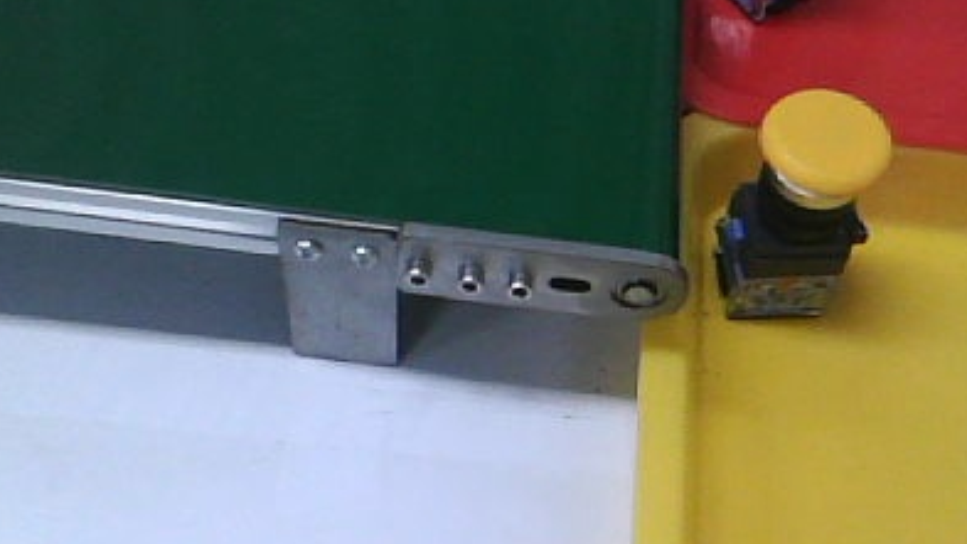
Prompt: What gripper opening do I need for the yellow button (meters)? No need to be exact. Just the number.
Response: 0.04

Prompt: i need the depth for the yellow button
(in meters) No need to be exact. Just the number.
Response: 0.34

